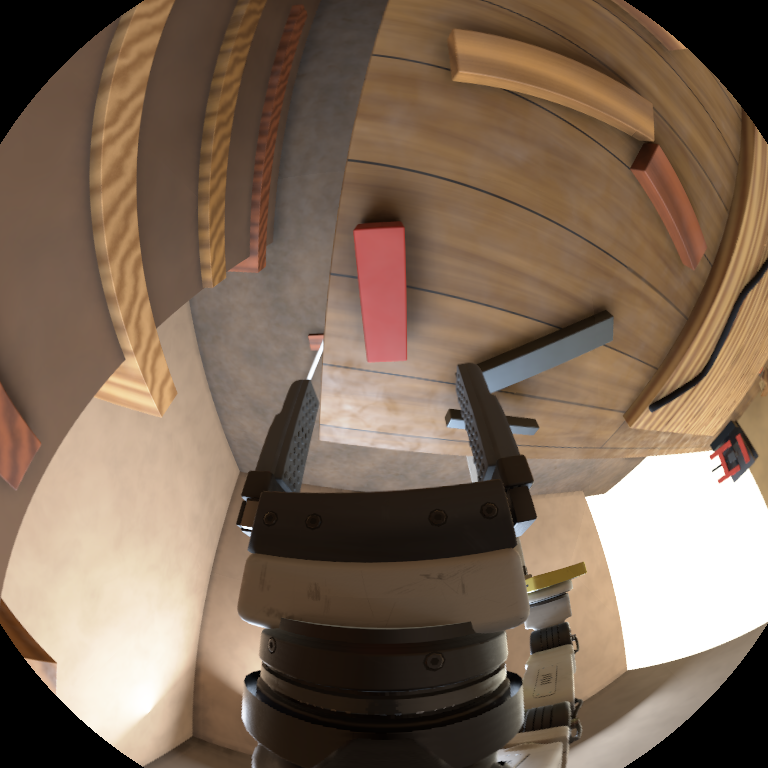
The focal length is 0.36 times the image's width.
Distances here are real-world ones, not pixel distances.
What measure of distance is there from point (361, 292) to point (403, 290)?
0.116 ft

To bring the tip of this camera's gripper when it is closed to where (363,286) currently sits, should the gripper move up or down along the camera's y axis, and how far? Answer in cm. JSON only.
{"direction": "up", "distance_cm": 8.2}

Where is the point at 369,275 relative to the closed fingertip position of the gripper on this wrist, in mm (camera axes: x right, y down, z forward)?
(-12, -89, 81)

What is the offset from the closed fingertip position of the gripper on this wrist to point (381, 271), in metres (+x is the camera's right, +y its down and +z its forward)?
(-0.002, -0.092, 0.079)

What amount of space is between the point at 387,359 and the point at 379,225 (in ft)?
0.416

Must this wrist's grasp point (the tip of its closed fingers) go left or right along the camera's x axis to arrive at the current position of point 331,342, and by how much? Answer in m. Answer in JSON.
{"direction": "left", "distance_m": 0.058}

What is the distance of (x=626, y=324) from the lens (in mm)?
264

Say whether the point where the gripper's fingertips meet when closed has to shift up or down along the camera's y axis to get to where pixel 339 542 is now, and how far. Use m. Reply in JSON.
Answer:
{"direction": "down", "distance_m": 0.038}

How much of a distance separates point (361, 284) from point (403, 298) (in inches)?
1.48

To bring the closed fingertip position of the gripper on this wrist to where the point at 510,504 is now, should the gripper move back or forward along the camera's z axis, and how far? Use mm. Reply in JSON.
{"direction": "back", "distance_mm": 60}

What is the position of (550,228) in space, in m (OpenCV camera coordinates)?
(0.164, -0.153, 0.203)

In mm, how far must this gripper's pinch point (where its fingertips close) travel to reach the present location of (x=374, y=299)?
120

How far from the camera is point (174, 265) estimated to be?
15.21 inches

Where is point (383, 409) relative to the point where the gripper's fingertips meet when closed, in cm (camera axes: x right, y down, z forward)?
(-0.1, 3.4, 23.3)

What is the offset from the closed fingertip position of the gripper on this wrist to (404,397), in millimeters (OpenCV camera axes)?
(26, 17, 218)

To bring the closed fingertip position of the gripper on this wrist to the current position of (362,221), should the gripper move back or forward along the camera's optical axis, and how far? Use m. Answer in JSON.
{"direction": "forward", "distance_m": 0.080}

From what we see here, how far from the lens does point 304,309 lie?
3.581 ft

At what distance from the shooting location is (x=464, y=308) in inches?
10.50

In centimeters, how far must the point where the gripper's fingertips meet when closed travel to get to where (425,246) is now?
16.2

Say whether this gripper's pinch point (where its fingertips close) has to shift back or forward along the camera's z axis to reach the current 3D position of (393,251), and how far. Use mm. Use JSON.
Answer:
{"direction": "forward", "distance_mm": 68}
